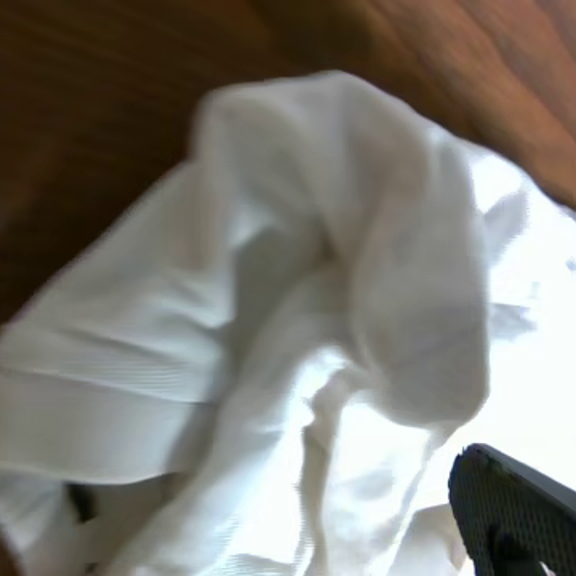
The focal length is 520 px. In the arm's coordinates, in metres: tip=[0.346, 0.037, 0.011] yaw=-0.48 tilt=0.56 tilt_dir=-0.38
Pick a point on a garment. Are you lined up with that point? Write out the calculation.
Garment: pixel (346, 311)
Spot straight below the gripper: (211, 472)
Error right in the picture ~ 0.025 m
Error up in the picture ~ 0.029 m
Picture right, in the arm's axes = (cos(yaw), sin(yaw)) = (cos(-0.48), sin(-0.48)) = (0.887, -0.462)
Picture up, in the arm's axes = (-sin(yaw), cos(yaw)) = (0.462, 0.887)
Move = error right * picture right + error up * picture up = 0.025 * (0.887, -0.462) + 0.029 * (0.462, 0.887) = (0.036, 0.014) m
New position = tip + move = (0.346, 0.037) + (0.036, 0.014) = (0.382, 0.051) m
Distance to move = sqrt(0.036**2 + 0.014**2) = 0.039 m
Lined up (within 0.02 m)? 0.039 >= 0.02, so no
